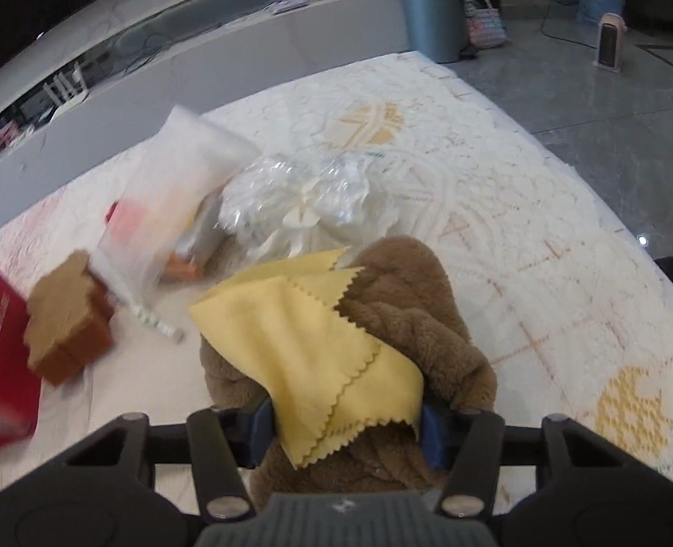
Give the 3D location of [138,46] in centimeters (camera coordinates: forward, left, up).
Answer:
(147.2, 91.9, 106.4)

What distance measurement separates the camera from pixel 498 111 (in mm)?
346

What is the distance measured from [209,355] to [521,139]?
303 mm

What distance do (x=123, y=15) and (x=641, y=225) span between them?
6.707ft

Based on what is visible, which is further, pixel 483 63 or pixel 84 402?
pixel 483 63

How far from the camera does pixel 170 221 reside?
0.264 meters

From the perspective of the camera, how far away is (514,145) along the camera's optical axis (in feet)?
0.998

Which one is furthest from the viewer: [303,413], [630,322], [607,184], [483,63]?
[483,63]

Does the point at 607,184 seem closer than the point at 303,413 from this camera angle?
No

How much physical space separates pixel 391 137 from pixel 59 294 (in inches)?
12.25

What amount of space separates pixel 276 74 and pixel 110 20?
2.796ft

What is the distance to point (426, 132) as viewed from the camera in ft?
1.118

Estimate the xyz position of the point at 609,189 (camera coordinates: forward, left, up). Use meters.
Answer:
(0.799, -0.666, 0.217)

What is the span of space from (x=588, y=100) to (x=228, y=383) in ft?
4.730

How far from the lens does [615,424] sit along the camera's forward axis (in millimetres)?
152

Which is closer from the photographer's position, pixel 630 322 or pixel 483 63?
pixel 630 322

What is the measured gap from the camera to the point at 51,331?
22.6 centimetres

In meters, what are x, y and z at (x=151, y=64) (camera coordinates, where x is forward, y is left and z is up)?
(1.349, 0.755, 0.862)

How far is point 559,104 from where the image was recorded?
1.073 meters

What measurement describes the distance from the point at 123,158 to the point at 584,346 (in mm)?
556

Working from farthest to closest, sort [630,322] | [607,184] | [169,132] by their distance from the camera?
1. [607,184]
2. [169,132]
3. [630,322]

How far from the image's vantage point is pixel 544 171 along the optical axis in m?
0.275

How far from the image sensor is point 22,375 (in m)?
0.234
